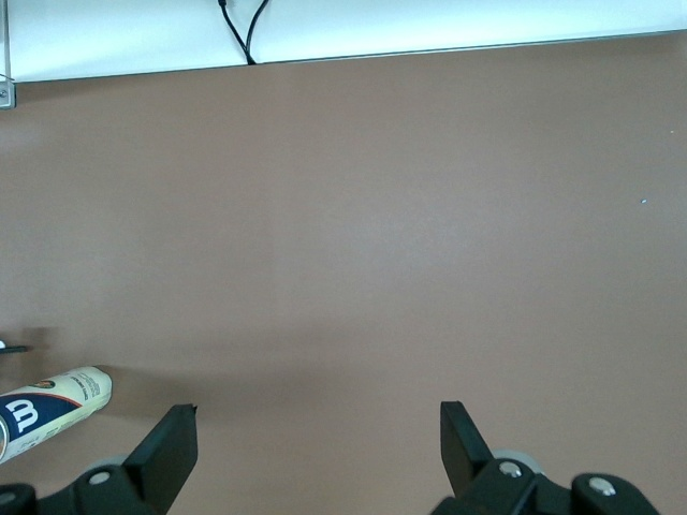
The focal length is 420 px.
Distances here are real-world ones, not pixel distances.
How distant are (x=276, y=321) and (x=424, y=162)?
1.117ft

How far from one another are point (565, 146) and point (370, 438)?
1.801 ft

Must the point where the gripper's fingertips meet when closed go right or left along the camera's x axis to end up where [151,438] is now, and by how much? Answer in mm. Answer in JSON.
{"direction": "left", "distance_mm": 47}

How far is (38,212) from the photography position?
0.662m

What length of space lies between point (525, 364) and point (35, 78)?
90.5 cm

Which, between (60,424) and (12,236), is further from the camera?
(12,236)

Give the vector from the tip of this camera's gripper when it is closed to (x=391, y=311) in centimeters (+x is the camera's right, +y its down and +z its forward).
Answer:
(8.1, 2.2, 48.2)

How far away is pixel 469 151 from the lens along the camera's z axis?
65.3cm

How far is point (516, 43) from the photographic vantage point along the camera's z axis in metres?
0.657

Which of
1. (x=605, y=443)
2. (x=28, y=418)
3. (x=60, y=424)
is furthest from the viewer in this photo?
(x=605, y=443)

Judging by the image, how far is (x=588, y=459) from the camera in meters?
0.631

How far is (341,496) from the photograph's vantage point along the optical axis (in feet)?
2.087

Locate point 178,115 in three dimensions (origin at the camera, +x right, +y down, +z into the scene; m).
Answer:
(-0.269, -0.232, 0.664)

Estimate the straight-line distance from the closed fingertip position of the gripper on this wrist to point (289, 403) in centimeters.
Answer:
51.3

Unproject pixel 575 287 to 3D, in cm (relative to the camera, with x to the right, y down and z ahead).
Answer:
(35.8, 4.3, 64.2)

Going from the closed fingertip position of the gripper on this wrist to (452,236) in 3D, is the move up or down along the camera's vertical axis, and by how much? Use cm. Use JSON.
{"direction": "up", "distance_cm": 9.5}

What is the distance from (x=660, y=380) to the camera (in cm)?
63.4

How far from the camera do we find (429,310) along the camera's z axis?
64.5 cm

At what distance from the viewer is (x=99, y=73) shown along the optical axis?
0.667 m

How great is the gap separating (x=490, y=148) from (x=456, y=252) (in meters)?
0.173

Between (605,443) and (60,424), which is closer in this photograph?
(60,424)

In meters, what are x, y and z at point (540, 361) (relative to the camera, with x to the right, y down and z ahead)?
(0.301, 0.158, 0.639)

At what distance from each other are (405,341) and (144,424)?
0.428 metres

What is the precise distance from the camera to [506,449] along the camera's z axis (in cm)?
63.4

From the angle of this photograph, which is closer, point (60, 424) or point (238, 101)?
point (60, 424)

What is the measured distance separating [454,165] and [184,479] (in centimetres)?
60.5

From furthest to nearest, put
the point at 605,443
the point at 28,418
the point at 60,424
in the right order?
the point at 605,443
the point at 60,424
the point at 28,418
